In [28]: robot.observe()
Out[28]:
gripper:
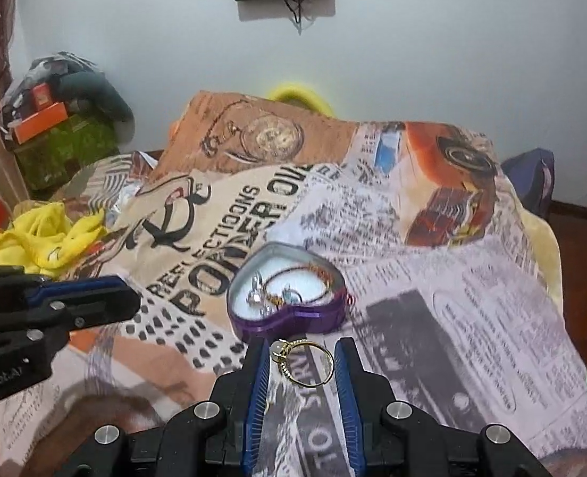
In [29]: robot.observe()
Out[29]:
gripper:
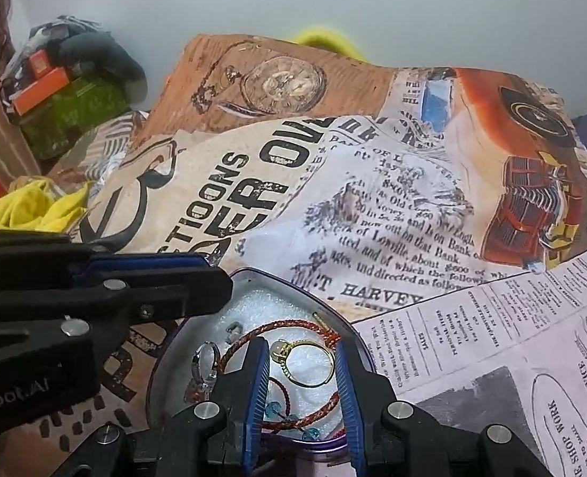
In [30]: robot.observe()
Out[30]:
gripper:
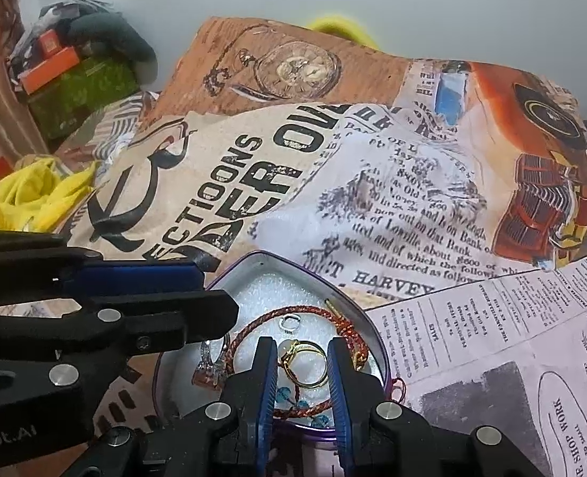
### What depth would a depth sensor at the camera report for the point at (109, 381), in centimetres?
6.4

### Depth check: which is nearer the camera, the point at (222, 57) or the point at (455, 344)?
point at (455, 344)

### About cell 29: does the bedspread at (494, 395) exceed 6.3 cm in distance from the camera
Yes.

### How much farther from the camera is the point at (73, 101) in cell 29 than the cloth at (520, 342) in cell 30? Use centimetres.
100.1

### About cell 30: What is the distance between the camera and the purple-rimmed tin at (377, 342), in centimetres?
12.4

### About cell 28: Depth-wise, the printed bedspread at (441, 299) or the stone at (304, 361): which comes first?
stone

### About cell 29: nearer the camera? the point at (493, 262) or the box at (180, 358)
box at (180, 358)

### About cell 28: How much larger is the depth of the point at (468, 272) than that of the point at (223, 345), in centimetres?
4.1

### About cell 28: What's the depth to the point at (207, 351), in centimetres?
25.1

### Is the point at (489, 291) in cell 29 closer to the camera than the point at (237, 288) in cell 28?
Yes.

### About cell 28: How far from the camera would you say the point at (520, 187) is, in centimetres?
110.7

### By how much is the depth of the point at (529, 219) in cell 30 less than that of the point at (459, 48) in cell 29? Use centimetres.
74.8

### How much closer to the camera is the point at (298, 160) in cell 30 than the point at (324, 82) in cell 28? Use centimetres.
106.1

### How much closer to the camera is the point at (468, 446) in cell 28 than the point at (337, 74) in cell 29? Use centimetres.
43.6

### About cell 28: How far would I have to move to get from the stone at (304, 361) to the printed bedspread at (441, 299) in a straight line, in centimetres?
13.6

